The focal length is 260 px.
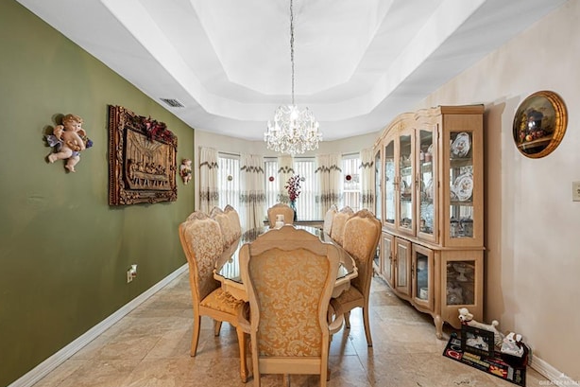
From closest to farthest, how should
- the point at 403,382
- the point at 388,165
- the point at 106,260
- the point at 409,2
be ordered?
the point at 403,382
the point at 409,2
the point at 106,260
the point at 388,165

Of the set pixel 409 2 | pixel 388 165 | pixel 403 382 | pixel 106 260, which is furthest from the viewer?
pixel 388 165

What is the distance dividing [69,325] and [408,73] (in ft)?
12.4

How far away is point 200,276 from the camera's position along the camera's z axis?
1953mm

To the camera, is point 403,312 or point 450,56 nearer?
point 450,56

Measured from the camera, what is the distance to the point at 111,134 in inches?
100

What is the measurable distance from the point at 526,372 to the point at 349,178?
12.5 ft

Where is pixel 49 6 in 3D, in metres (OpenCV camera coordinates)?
(-1.57, -1.22, 1.70)

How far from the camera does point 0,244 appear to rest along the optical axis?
1560mm

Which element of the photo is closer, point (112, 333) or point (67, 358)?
point (67, 358)

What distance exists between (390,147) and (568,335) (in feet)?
7.29

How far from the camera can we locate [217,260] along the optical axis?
2.18 meters

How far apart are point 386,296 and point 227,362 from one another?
2.03 metres

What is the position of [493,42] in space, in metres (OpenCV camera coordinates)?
(1.63, -1.21, 2.07)

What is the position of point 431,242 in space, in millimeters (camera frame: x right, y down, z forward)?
(1295, 450, 2367)

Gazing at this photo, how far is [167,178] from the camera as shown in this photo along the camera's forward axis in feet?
11.8

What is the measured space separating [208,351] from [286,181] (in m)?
3.76

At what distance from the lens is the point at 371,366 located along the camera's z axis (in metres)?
1.87

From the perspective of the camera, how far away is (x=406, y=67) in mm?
2714

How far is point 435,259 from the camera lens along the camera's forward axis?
2285 mm

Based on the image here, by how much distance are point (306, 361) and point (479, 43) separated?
2.66 meters

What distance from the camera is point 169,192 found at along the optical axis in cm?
366

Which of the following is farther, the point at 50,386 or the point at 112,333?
the point at 112,333
